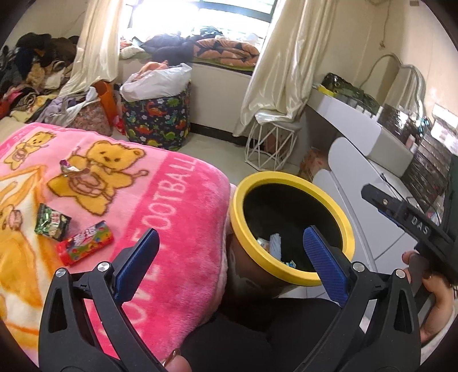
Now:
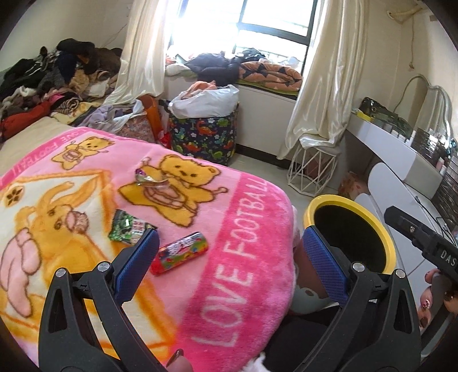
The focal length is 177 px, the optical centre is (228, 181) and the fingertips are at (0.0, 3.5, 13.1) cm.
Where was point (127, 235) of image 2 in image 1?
[47, 228]
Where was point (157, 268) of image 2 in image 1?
[66, 259]
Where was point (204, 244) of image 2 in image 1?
[107, 233]
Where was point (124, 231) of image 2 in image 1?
[45, 224]
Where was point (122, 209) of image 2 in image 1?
[45, 203]
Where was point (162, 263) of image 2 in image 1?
[69, 254]
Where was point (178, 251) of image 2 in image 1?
[82, 241]
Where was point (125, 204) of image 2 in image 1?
[51, 197]
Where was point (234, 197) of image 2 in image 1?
[153, 179]
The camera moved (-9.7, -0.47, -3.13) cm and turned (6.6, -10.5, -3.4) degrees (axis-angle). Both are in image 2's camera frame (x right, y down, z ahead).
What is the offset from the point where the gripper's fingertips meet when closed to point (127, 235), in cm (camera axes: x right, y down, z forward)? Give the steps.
Same point in image 1: (47, 228)
Lens distortion: too large to triangulate
Estimated depth ≈ 21.7 cm
Right of the camera ≈ -14.7 cm
Down from the camera ≈ 7.8 cm
Offset = (right, down, depth) - fingertips = (-14.7, 7.8, 21.7) - (0.0, 3.5, 13.1) = (-14.7, 4.3, 8.6) cm
Would the fingertips close on that exact spot? no
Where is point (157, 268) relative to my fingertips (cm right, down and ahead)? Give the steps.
Same point in image 1: (66, 259)
Lens distortion: too large to triangulate
Estimated depth ≈ 19.0 cm
Right of the camera ≈ -9.1 cm
Down from the camera ≈ 10.9 cm
Offset = (right, down, depth) - fingertips = (-9.1, 10.9, 19.0) - (0.0, 3.5, 13.1) = (-9.1, 7.4, 5.9) cm
Would the fingertips close on that exact spot? no
